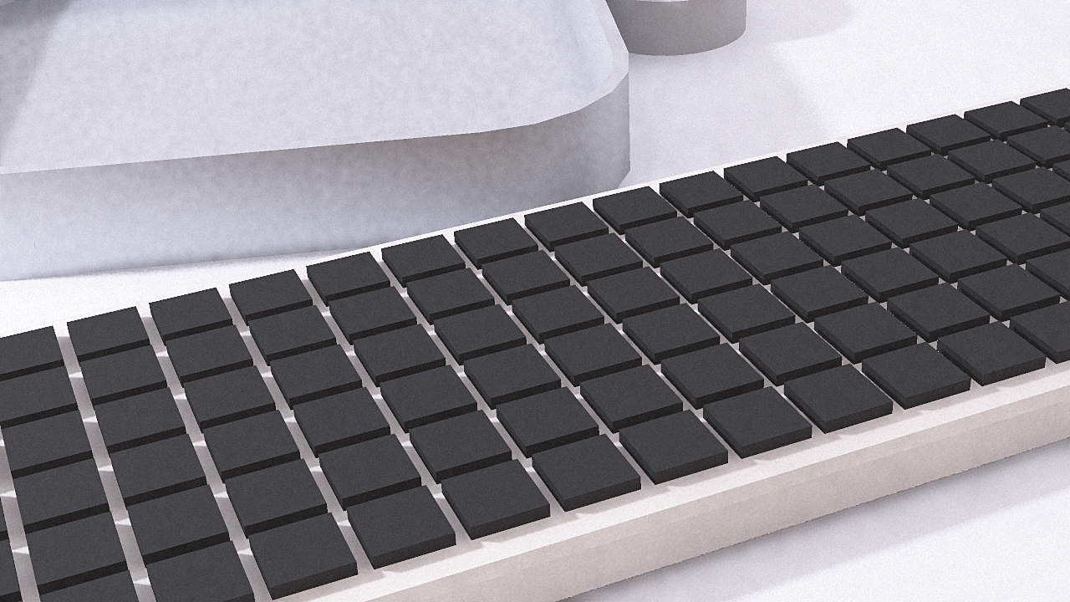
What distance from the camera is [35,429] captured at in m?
0.326

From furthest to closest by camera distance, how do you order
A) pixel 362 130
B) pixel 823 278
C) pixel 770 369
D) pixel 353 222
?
pixel 362 130
pixel 353 222
pixel 823 278
pixel 770 369

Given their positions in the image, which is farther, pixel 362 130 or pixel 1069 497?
pixel 362 130

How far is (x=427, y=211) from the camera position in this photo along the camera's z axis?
42.0cm

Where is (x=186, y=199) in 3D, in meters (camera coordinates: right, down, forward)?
(-0.090, -0.026, 0.411)

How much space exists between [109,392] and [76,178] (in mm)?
89

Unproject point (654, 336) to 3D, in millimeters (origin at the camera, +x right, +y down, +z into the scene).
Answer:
(26, 8, 346)

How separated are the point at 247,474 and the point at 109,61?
0.899 feet

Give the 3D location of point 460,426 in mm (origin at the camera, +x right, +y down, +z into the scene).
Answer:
(-15, 25, 320)

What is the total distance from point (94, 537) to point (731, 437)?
12.4 centimetres

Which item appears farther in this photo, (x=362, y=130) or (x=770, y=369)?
(x=362, y=130)

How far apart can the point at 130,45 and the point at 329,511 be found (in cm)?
30.0

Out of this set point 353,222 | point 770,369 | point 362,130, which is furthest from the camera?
point 362,130

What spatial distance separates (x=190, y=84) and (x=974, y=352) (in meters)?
0.289

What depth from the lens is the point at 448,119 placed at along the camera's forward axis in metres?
0.487

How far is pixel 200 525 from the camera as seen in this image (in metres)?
0.296

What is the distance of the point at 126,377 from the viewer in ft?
1.121

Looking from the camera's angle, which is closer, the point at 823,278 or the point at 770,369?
the point at 770,369

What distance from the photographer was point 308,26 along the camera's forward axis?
1.843 feet

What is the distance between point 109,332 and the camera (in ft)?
1.176

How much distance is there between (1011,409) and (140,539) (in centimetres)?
17.5

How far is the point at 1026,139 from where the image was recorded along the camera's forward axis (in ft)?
1.391

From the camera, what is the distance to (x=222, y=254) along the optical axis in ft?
1.378
